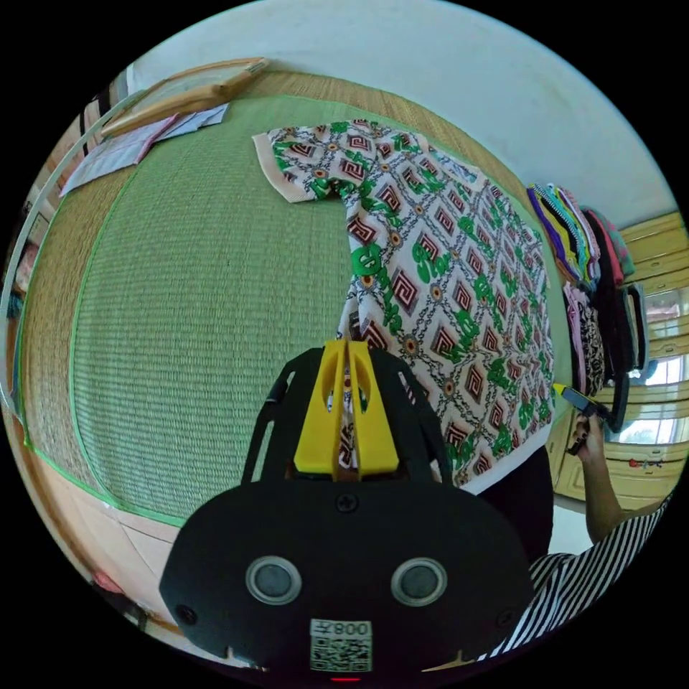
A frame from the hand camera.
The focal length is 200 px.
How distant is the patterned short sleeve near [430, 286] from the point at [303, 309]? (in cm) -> 19.7 cm
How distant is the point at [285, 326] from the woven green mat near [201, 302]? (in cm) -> 10.6 cm
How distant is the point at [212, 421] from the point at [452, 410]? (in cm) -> 32.4 cm
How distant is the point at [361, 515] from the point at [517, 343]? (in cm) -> 50.6 cm
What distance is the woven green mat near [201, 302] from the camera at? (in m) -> 0.191 m
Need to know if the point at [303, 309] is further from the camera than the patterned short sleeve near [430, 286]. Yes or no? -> No
